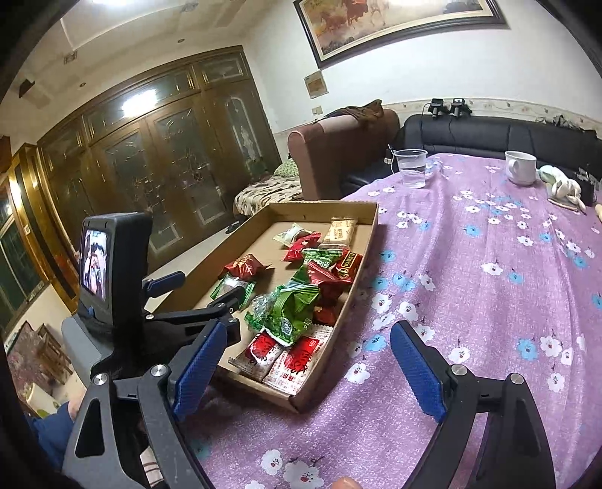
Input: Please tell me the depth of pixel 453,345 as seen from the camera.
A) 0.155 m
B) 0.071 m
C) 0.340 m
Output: A) 0.155 m
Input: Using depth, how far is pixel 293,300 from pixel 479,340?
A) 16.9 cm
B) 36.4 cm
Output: A) 16.9 cm
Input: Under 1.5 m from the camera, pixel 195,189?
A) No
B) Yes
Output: A) No
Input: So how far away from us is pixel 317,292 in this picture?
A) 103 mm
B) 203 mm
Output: B) 203 mm
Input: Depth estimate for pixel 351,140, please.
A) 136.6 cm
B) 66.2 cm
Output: A) 136.6 cm
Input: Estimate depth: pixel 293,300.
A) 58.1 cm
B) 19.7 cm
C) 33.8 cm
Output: B) 19.7 cm
